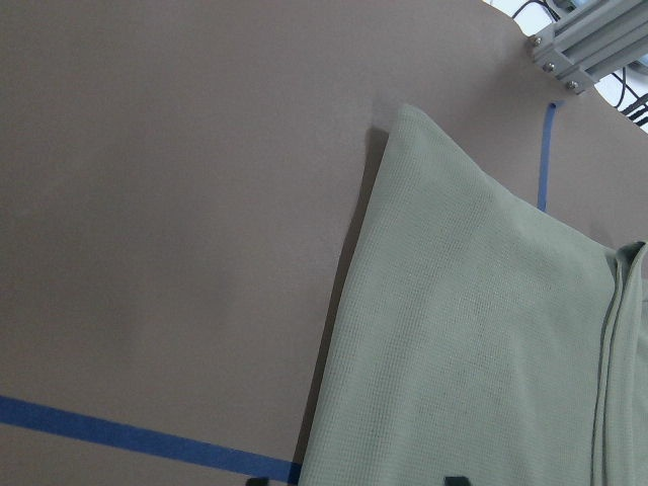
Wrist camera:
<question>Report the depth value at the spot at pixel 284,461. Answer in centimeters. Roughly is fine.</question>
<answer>around 24 centimeters</answer>
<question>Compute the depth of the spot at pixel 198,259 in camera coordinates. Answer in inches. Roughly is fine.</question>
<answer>around 10 inches</answer>
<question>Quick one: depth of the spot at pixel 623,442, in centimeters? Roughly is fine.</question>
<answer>around 37 centimeters</answer>
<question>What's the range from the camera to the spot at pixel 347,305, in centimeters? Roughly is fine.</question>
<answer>around 28 centimeters</answer>
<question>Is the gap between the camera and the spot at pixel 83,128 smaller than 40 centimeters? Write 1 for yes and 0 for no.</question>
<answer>1</answer>
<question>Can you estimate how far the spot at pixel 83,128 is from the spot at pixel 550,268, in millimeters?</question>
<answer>around 341 millimeters</answer>
